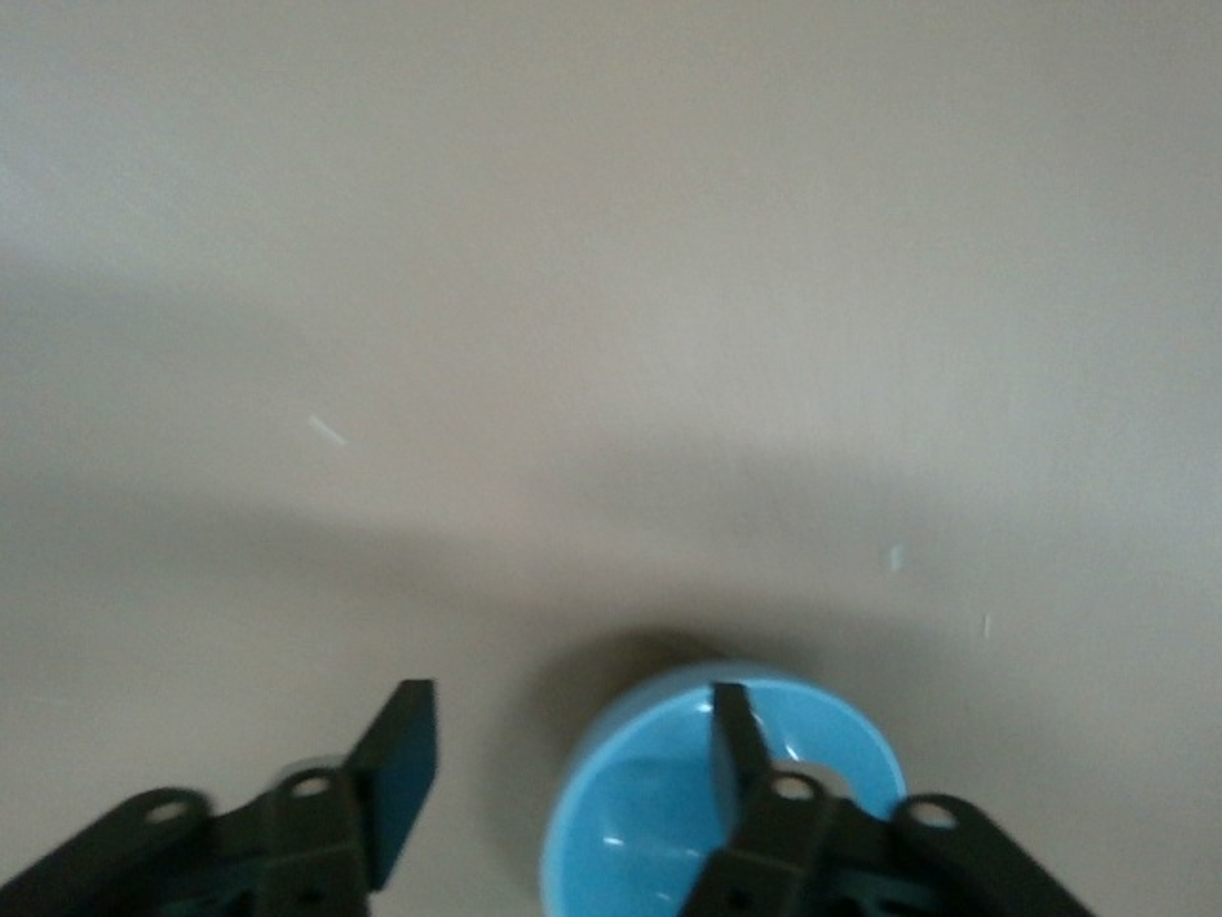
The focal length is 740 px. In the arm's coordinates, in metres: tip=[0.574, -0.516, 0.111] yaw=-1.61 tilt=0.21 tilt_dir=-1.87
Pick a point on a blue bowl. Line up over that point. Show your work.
Blue bowl: pixel (634, 830)
Spot straight below the gripper: (526, 590)
Gap right in the image: about 0.033 m
Gap up in the image: about -0.084 m
Image right, in the arm's axes = (cos(yaw), sin(yaw)) = (cos(-1.61), sin(-1.61)) = (-0.039, -0.999)
Image up, in the arm's axes = (-sin(yaw), cos(yaw)) = (0.999, -0.039)
Move = gap right * image right + gap up * image up = 0.033 * (-0.039, -0.999) + (-0.084) * (0.999, -0.039) = (-0.085, -0.030) m
New position = tip + move = (0.574, -0.516) + (-0.085, -0.030) = (0.489, -0.546) m
Length of the move = sqrt((-0.085)^2 + (-0.030)^2) = 0.090 m
Already lined up (within 0.02 m)? 0.090 >= 0.02, so no
